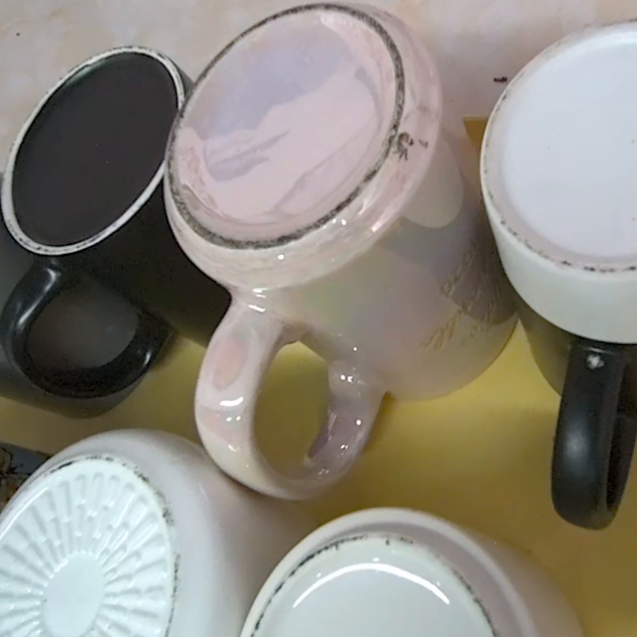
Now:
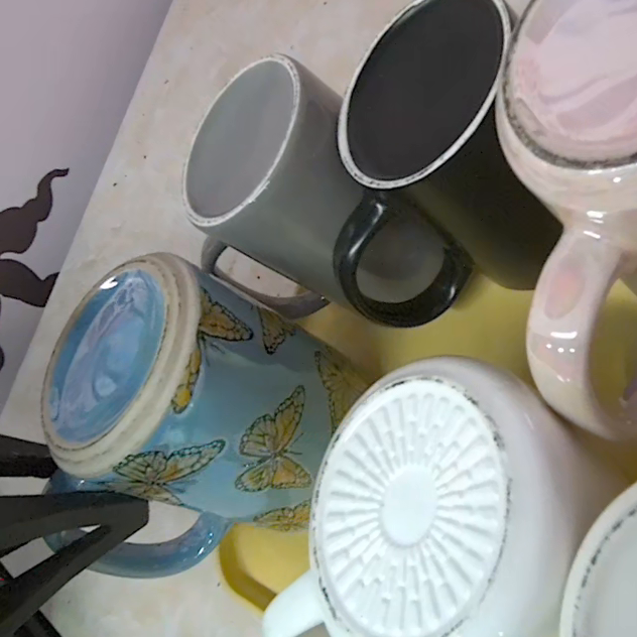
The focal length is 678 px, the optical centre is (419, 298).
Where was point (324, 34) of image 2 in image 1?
[15, 68]
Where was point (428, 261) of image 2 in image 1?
[118, 324]
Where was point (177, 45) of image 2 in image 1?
out of view
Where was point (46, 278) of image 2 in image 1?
out of view
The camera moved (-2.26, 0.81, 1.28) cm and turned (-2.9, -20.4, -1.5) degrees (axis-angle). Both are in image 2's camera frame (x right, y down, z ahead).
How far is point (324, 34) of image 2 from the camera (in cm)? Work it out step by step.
Match in image 1: (15, 68)
Lens distortion: small, but non-square pixels can throw off triangulation
Depth by eye ≈ 49.6 cm
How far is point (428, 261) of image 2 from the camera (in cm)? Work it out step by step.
Match in image 1: (118, 324)
Lens distortion: small
Without the rotation = (118, 324) rotated by (2.9, 20.4, 1.5) degrees = (377, 284)
Disparity in x = 377 - 428 = -51 px
Pixels from centre = 377 - 419 = -42 px
Depth = (focal length · move right - pixels from centre · move ahead) / disparity = (678 · (-2.26) - (-42) · 1.28) / (-51) = (-1532.28 - (-53.76)) / (-51) = -1478.52 / (-51) = 29.0 cm
